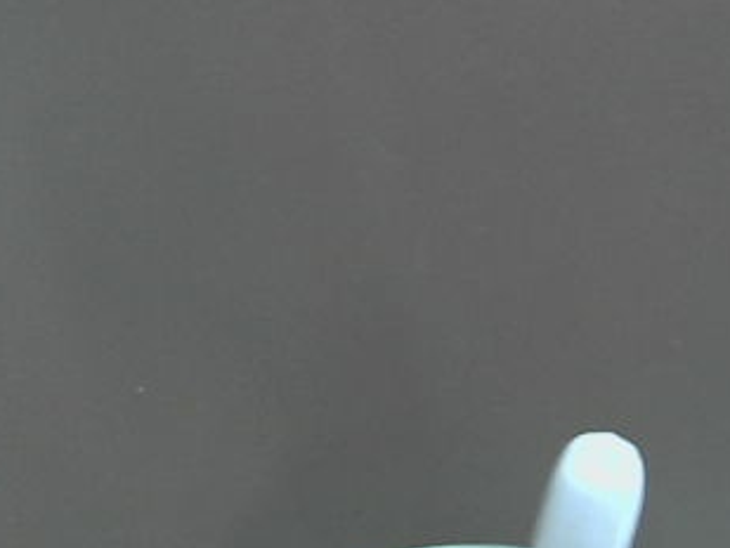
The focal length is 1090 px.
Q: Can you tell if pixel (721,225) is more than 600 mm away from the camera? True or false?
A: False.
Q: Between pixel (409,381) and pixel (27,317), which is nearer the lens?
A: Pixel (409,381).
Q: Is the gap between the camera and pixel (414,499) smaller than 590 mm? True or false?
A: True.
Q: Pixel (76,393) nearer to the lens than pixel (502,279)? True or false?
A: False.
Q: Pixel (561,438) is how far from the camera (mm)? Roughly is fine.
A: 275 mm.
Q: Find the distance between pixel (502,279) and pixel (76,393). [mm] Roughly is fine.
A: 132 mm.
